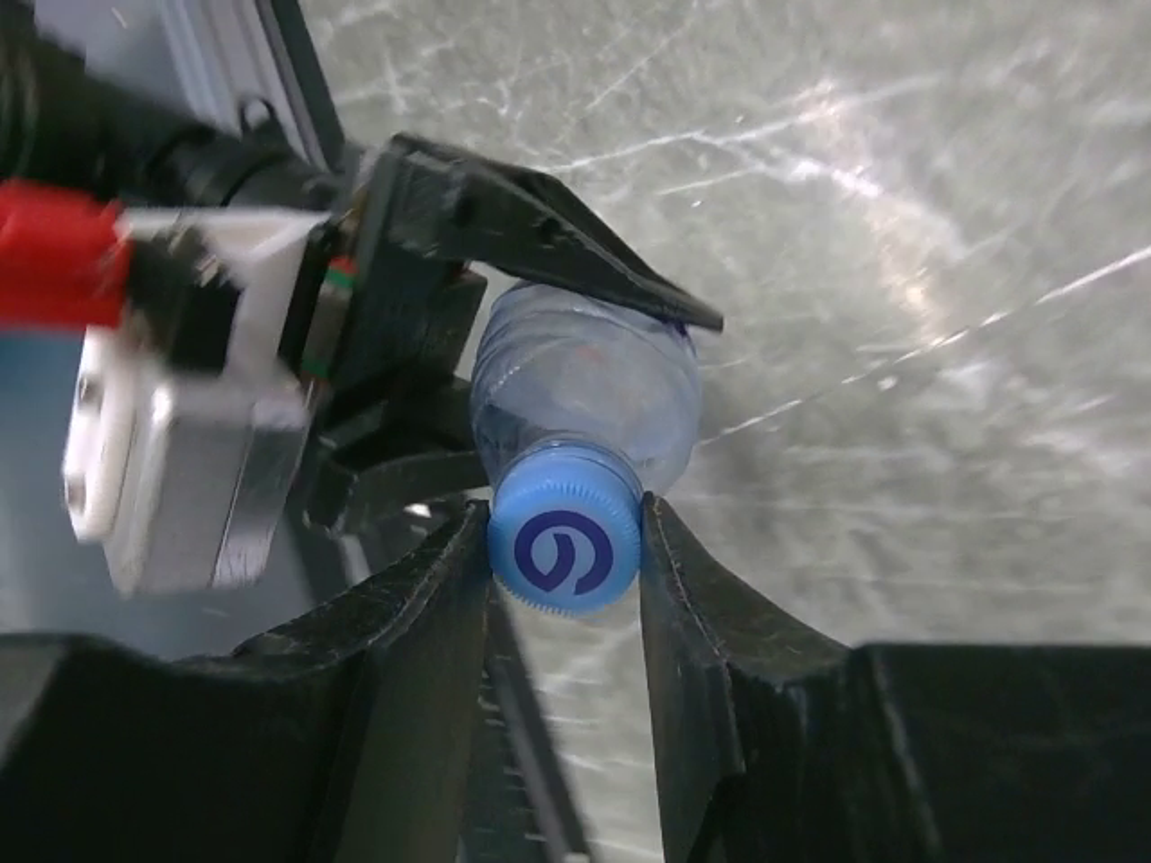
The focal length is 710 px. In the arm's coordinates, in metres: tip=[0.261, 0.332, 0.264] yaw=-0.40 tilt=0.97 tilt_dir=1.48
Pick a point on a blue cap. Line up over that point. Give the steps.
Blue cap: pixel (567, 551)
Where the gripper would land: (563, 515)
Gap right in the picture ≈ 0.005 m
Gap up in the picture ≈ -0.005 m
Picture right, in the arm's axes = (cos(yaw), sin(yaw)) = (cos(-0.40), sin(-0.40)) = (0.921, -0.389)
Picture up, in the arm's axes = (-sin(yaw), cos(yaw)) = (0.389, 0.921)
Move = gap right × picture right + gap up × picture up = 0.005 × (0.921, -0.389) + (-0.005) × (0.389, 0.921) = (0.003, -0.007) m
New position = tip + move = (0.261, 0.332) + (0.003, -0.007) = (0.264, 0.325) m
Distance to move = √(0.003² + (-0.007)²) = 0.008 m
Lined up before moving (within 0.02 m)? 0.008 < 0.02, so yes
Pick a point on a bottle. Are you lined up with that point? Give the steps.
Bottle: pixel (585, 387)
Where the gripper would land: (563, 515)
Gap right in the picture ≈ -0.008 m, after correcting for the viewing angle (in raw pixels, the point is right of the landing spot)
Gap up in the picture ≈ 0.030 m
Picture right, in the arm's axes = (cos(yaw), sin(yaw)) = (cos(-0.40), sin(-0.40)) = (0.921, -0.389)
Picture up, in the arm's axes = (-sin(yaw), cos(yaw)) = (0.389, 0.921)
Move = gap right × picture right + gap up × picture up = -0.008 × (0.921, -0.389) + 0.030 × (0.389, 0.921) = (0.004, 0.031) m
New position = tip + move = (0.261, 0.332) + (0.004, 0.031) = (0.265, 0.363) m
Distance to move = √(0.004² + 0.031²) = 0.031 m
Lined up (within 0.02 m)? 0.031 ≥ 0.02, so no
